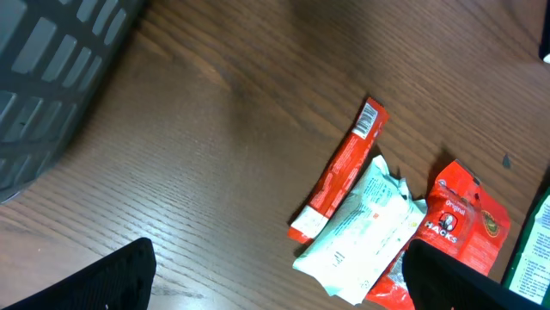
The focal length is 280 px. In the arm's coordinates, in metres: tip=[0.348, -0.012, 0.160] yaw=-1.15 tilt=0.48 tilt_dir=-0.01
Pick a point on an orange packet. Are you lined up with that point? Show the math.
Orange packet: at (465, 225)
Spot straight below the gripper: (236, 188)
Error right in the image: about 0.219 m
Error up in the image: about -0.035 m
Image right, in the arm's axes = (cos(yaw), sin(yaw)) = (cos(-1.15), sin(-1.15)) = (0.408, -0.913)
Image up, in the arm's axes = (-sin(yaw), cos(yaw)) = (0.913, 0.408)
Move = error right * image right + error up * image up = 0.219 * (0.408, -0.913) + (-0.035) * (0.913, 0.408) = (0.057, -0.214) m
New position = tip + move = (0.348, -0.012) + (0.057, -0.214) = (0.405, -0.226) m
Length of the move = sqrt(0.057^2 + (-0.214)^2) = 0.221 m
Lined up (within 0.02 m)? 0.221 >= 0.02, so no
